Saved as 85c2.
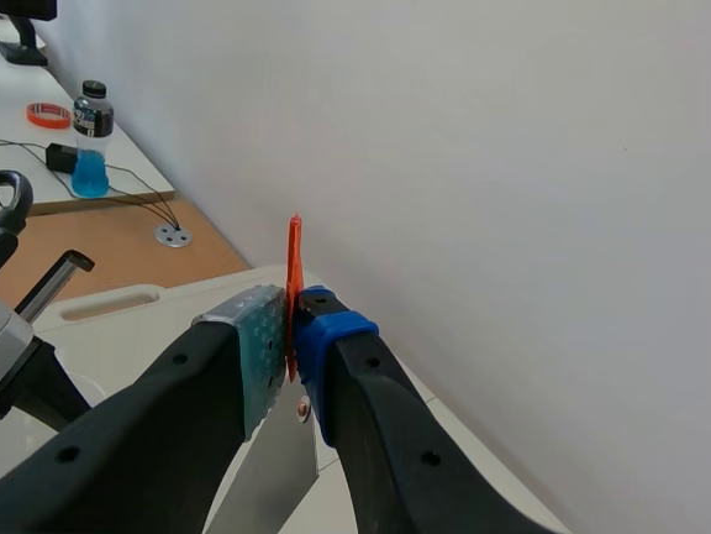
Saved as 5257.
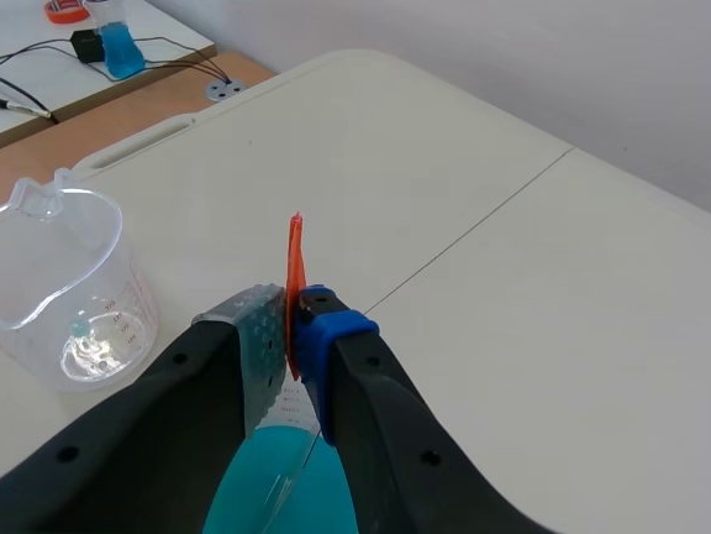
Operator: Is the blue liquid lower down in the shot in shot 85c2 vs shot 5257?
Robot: yes
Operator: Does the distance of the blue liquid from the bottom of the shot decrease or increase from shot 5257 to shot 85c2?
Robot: decrease
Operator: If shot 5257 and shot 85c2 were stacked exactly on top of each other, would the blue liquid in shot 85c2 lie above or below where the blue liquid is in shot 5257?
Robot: below
